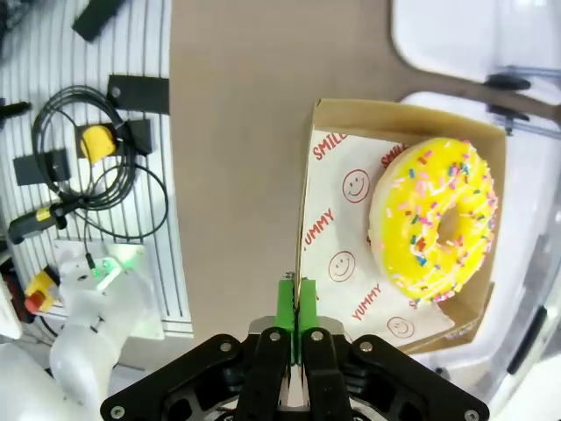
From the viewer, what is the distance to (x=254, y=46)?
12.62 inches

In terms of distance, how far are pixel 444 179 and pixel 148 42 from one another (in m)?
0.497

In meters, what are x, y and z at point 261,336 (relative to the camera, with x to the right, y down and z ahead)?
(-0.007, 0.041, 0.103)

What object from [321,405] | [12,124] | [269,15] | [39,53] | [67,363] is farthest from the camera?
[12,124]

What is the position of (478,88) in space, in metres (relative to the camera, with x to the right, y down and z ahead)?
(0.254, -0.166, 0.332)

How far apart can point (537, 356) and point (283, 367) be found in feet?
1.184

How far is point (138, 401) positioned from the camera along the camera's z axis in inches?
2.81

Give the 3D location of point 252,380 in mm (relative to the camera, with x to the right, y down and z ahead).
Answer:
(-8, 45, 80)

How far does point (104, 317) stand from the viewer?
0.463 meters

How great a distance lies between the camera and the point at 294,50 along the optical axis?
32.3 cm

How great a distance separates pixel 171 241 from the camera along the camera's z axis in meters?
0.569

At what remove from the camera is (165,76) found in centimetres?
45.5

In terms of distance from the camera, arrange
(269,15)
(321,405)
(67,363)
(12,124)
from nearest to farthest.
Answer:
(321,405), (269,15), (67,363), (12,124)

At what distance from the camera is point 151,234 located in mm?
562

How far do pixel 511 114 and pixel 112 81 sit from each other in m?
0.577

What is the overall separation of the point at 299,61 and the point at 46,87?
0.485 m

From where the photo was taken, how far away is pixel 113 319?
477 millimetres

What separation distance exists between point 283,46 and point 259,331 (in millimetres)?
315

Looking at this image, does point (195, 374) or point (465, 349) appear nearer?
point (195, 374)

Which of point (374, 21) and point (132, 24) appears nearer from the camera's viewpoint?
point (374, 21)

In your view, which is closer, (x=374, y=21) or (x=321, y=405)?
(x=321, y=405)

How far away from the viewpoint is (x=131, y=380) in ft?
5.091

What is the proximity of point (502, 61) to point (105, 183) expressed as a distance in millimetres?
659
